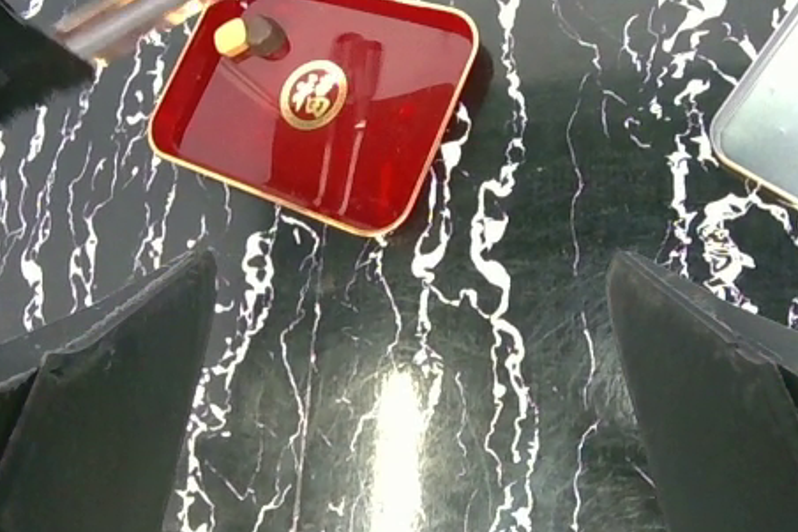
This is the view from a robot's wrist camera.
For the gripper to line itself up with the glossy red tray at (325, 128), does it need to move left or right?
Left

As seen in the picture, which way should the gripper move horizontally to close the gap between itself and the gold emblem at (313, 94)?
Left

